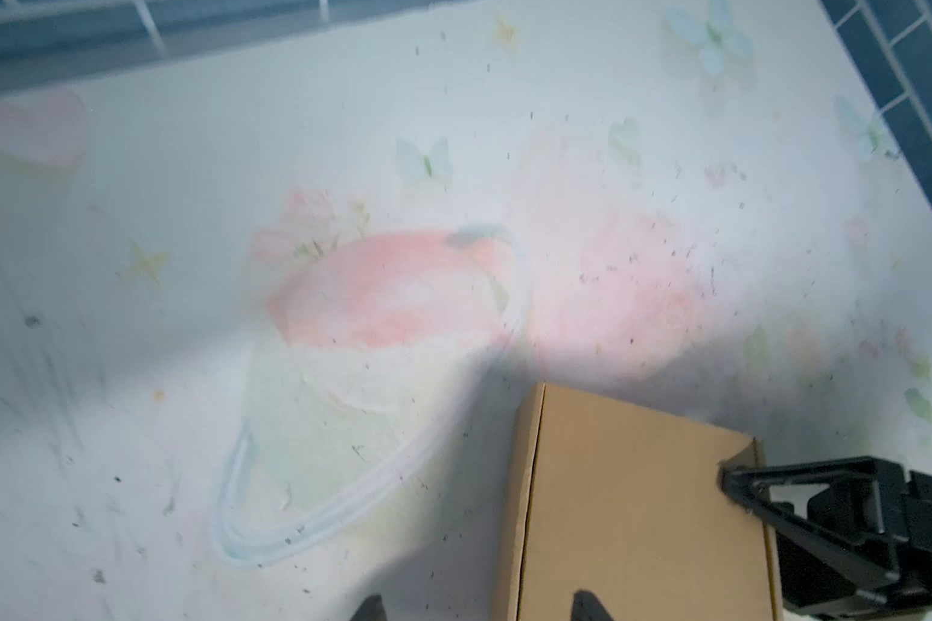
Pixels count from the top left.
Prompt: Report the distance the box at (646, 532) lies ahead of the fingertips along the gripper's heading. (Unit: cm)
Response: about 10.5 cm

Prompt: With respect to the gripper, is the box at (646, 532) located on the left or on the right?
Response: right

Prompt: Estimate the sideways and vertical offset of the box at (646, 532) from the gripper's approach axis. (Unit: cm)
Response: right: 9.6 cm; down: 9.5 cm

